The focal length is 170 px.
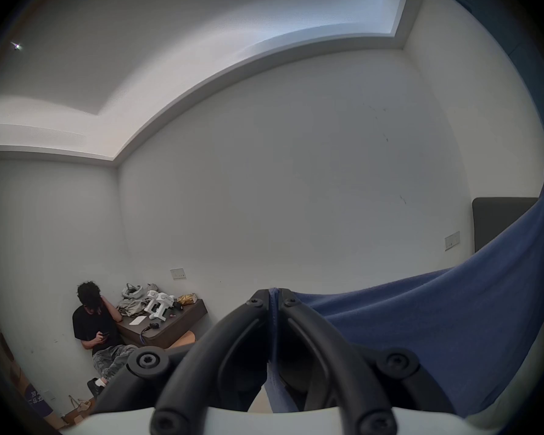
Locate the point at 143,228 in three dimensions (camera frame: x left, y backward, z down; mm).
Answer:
(1260, -1393, 110)

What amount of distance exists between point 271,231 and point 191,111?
1.20 metres

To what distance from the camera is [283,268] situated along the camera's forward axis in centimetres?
108.0

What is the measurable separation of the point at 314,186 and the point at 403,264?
0.79 meters

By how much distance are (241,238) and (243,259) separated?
0.15 m

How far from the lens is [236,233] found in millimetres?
1142

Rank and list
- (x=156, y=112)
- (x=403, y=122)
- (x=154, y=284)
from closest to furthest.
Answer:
(x=403, y=122) < (x=156, y=112) < (x=154, y=284)

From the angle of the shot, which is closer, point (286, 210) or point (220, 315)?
point (286, 210)

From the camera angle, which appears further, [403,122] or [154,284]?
[154,284]

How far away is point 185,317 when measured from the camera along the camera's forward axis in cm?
104.3

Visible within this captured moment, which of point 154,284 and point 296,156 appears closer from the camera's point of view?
point 296,156

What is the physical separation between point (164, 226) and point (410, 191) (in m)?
1.87

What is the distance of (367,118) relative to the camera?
0.88 metres

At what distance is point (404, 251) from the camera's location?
87.8cm

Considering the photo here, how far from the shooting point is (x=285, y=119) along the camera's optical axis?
101.1cm

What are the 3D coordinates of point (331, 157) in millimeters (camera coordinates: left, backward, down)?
(-356, -963, -362)

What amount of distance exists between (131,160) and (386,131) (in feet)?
7.56

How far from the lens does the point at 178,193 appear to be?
1.24 m

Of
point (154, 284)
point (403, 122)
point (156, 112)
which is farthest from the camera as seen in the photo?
point (154, 284)

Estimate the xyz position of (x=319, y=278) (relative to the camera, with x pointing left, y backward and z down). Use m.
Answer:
(-0.298, -1.026, 0.385)

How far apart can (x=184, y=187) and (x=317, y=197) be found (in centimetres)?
98.0

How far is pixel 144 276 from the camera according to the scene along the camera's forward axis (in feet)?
4.83

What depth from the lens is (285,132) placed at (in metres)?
1.02
